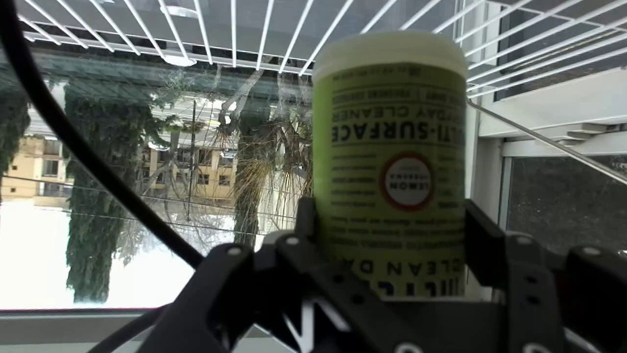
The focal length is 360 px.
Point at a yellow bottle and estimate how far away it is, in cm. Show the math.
Position in the image: (365, 129)
Endpoints: (313, 166), (465, 166)
Apparent size = 465 - 313 = 152 px
True size ~ 6.0 cm
Depth = focal length * true size / apparent size = 360 * 6.0 / 152 = 14.2 cm
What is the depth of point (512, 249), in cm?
11.6
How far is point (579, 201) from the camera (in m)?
0.407
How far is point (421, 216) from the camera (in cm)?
12.7
